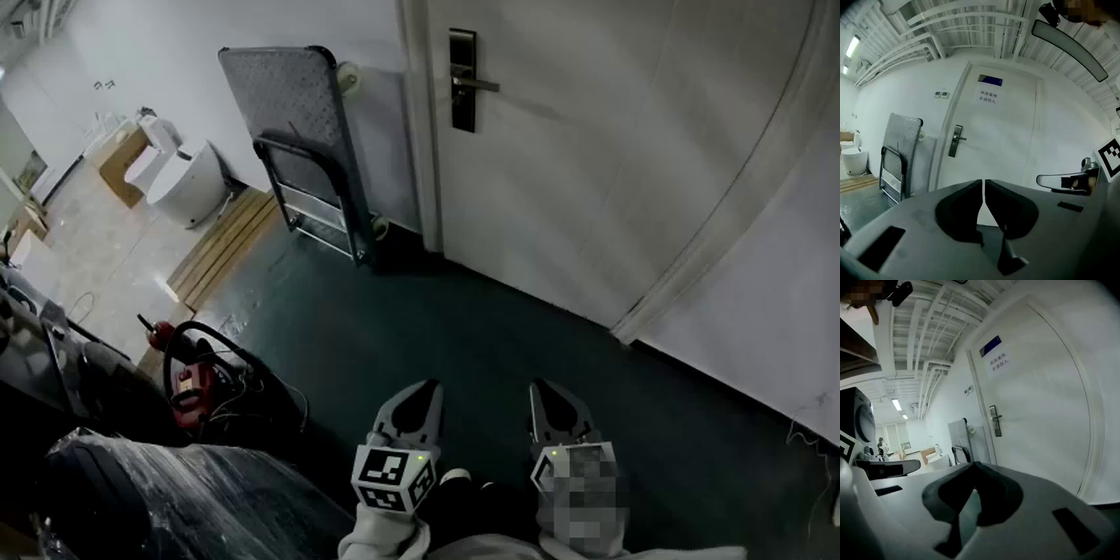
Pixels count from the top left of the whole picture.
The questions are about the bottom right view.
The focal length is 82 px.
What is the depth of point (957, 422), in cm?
116.0
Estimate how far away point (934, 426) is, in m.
3.164
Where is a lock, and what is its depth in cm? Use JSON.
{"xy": [994, 420], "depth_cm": 82.5}
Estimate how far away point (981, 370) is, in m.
0.858
